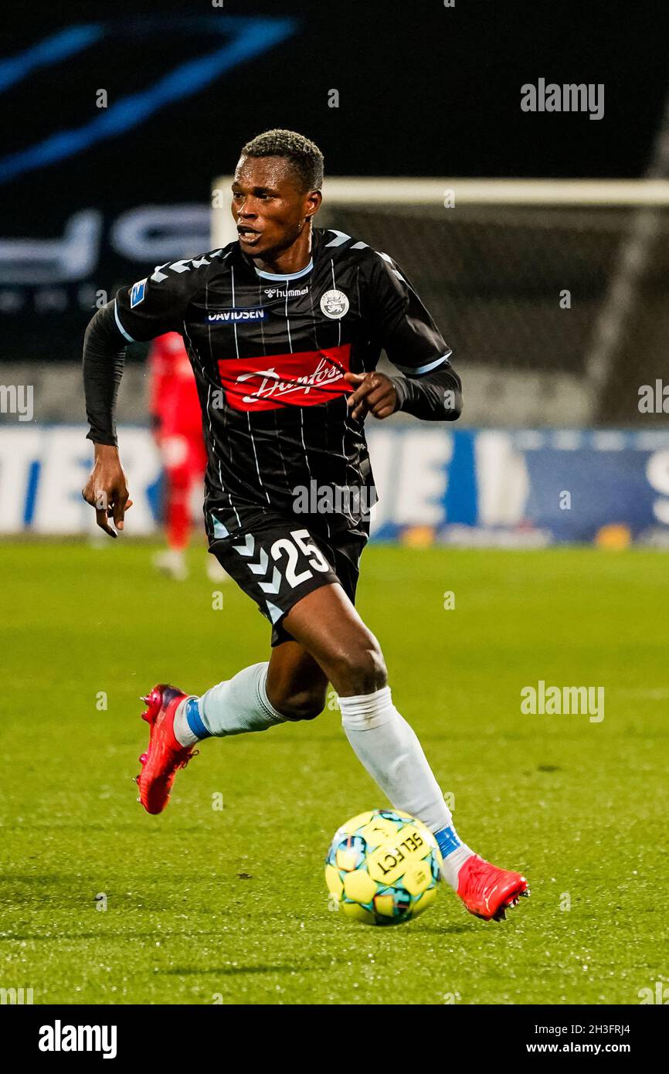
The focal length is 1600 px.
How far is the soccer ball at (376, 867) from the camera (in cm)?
366.2
